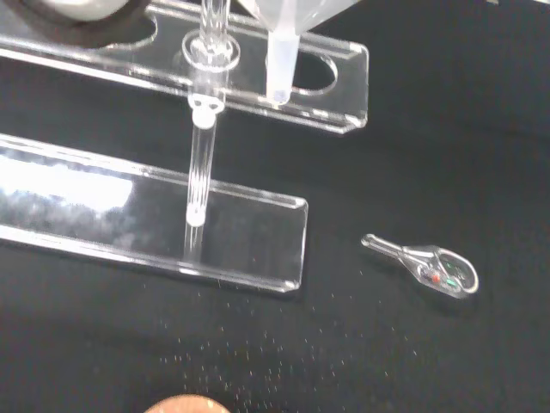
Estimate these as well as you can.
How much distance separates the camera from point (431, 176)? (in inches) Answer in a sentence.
In camera coordinates, point (431, 176) has a depth of 22.0 inches.
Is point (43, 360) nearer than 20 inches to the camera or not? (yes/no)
yes
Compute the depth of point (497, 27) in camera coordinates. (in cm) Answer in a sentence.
Looking through the camera, point (497, 27) is about 76.3 centimeters away.
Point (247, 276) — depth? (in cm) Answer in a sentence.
Point (247, 276) lies at roughly 44.4 centimeters from the camera.
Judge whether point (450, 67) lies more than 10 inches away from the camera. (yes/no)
yes
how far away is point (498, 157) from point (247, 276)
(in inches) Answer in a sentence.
As the crow flies, point (247, 276) to point (498, 157) is 13.2 inches.
